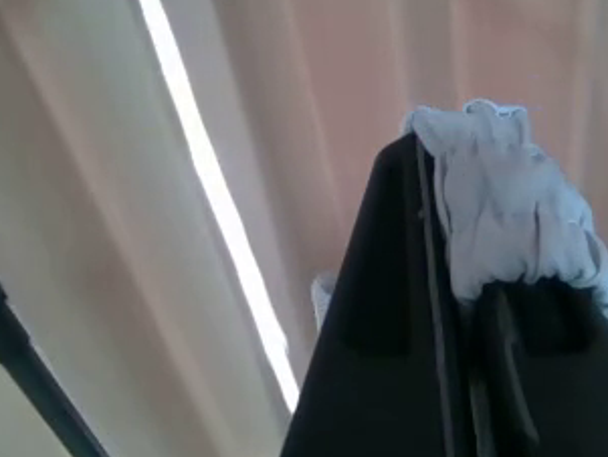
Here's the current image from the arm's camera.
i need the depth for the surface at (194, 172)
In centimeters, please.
About 63.8 centimeters.
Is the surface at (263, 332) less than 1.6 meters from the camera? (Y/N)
Y
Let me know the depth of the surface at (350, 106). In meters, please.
0.654 meters.
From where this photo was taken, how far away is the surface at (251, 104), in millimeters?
It's roughly 581 millimeters from the lens.
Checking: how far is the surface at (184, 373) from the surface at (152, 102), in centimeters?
Approximately 45.1 centimeters.
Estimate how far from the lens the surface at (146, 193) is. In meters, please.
It's about 0.675 meters away.
